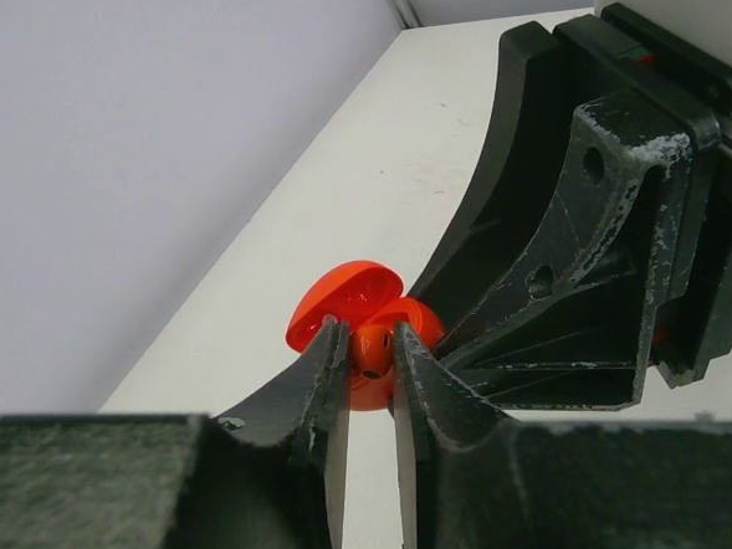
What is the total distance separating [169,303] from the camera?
0.68 m

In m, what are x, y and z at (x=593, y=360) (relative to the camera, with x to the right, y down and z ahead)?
(0.067, 0.026, 0.142)

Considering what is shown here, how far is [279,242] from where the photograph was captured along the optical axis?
630 mm

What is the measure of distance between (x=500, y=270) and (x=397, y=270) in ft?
1.06

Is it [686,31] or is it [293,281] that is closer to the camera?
[686,31]

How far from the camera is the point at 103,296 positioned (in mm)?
624

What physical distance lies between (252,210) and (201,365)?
25.5 centimetres

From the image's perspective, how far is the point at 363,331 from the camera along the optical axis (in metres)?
0.14

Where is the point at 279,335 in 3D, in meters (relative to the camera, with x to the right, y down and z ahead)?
(-0.094, 0.067, 0.531)

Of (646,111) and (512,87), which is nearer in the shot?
(646,111)

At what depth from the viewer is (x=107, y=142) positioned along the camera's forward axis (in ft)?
1.90

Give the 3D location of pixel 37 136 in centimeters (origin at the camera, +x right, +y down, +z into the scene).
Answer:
(-35.9, -15.2, 53.2)

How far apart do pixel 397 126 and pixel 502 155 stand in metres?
0.52

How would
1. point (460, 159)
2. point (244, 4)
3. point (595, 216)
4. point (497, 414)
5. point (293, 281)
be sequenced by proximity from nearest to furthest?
point (497, 414) < point (595, 216) < point (460, 159) < point (293, 281) < point (244, 4)

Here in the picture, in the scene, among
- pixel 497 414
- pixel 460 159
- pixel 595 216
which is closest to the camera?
pixel 497 414

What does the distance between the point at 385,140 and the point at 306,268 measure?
20.2 cm

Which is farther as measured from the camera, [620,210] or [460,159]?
[460,159]

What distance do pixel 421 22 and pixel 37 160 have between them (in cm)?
61.0

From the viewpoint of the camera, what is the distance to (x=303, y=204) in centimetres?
65.1

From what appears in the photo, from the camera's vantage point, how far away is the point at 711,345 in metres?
0.13

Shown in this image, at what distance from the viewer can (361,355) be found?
5.56 inches

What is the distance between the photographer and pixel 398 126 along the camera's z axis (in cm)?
63.8

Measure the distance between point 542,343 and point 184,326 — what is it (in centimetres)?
57.0
